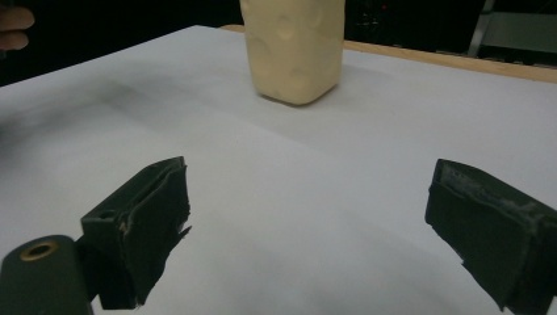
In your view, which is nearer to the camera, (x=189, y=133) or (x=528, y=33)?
(x=189, y=133)

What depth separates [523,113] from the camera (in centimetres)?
26.0

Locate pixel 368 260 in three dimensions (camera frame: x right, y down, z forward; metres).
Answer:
(0.051, 0.059, 0.162)

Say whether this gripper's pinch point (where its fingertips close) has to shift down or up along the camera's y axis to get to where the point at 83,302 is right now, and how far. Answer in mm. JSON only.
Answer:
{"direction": "down", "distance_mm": 17}

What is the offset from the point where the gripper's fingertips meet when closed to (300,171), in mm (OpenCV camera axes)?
(9, 5, 113)

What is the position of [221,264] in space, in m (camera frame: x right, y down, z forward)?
(-0.033, 0.063, 0.168)

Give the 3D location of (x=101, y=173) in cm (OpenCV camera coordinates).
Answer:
(-15.3, 1.5, 24.6)

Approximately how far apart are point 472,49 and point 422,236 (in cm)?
161.5

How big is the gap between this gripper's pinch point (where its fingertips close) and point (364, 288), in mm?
81

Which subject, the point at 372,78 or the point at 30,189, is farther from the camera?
the point at 372,78

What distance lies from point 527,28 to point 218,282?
1705 mm

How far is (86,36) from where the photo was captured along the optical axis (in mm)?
629

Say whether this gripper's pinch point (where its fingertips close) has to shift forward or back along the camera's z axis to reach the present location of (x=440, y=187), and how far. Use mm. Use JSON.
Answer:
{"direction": "back", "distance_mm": 25}

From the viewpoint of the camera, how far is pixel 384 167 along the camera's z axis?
22.0 cm

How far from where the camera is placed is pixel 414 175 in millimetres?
210

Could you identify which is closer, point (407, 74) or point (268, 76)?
point (268, 76)

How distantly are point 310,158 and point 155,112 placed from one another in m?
0.197

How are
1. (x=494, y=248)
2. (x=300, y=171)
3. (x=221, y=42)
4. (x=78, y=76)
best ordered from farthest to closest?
(x=221, y=42)
(x=78, y=76)
(x=300, y=171)
(x=494, y=248)

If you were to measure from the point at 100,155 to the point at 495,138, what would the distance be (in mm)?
350

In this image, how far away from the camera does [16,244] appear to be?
0.633 feet

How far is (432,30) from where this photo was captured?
1.466m

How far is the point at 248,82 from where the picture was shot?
1.207ft

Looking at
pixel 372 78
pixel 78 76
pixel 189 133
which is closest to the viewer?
pixel 189 133

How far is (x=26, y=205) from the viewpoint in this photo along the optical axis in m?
0.224

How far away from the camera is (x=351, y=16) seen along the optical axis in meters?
1.533

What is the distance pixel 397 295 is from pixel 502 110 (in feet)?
0.733

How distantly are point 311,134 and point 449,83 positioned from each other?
0.181 metres
